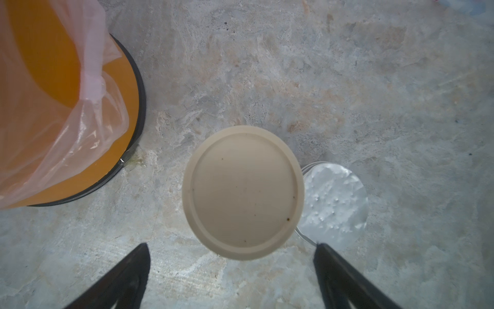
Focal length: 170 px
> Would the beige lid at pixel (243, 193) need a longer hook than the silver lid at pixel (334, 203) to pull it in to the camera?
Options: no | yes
no
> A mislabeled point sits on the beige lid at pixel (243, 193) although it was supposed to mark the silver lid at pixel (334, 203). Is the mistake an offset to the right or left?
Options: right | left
left
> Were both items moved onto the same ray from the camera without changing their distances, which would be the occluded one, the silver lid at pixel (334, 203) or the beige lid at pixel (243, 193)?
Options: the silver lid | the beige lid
the silver lid
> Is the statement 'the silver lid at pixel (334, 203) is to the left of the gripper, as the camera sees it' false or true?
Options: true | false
false
